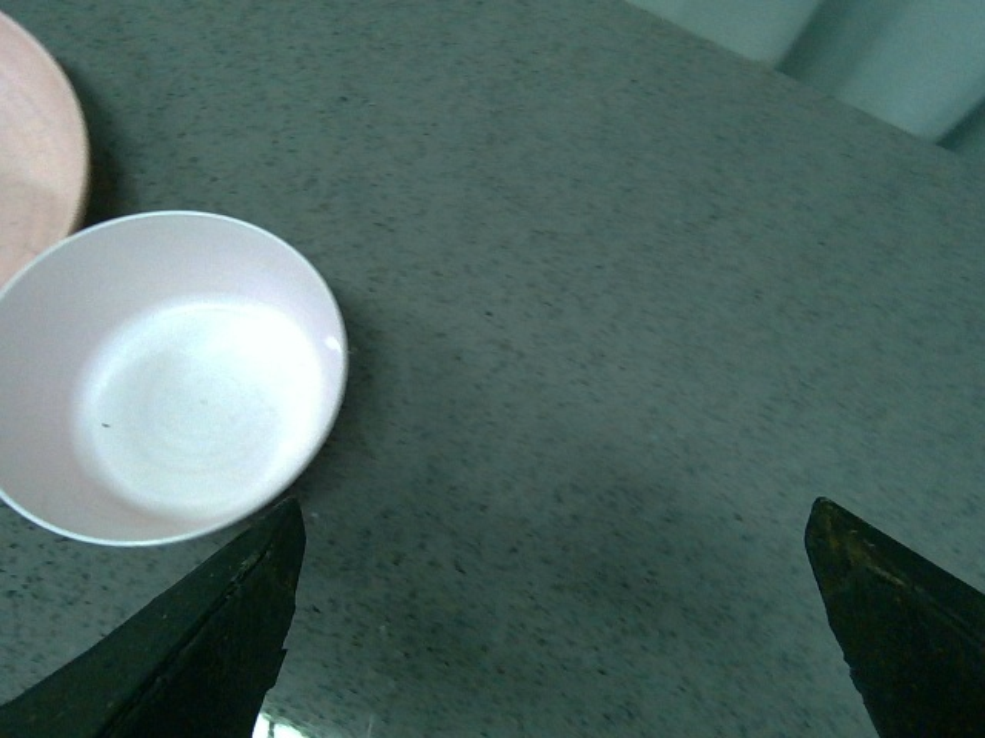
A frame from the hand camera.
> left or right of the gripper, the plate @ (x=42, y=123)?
left
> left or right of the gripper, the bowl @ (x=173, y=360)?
left
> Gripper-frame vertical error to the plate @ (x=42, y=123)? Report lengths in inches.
1.2 up
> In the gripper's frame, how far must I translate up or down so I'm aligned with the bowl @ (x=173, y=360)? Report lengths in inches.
2.1 down
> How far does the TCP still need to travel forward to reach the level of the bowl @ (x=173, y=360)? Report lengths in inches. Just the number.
5.8
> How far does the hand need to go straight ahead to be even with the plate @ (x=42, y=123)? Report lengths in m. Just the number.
0.231
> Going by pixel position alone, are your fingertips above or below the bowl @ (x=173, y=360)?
below
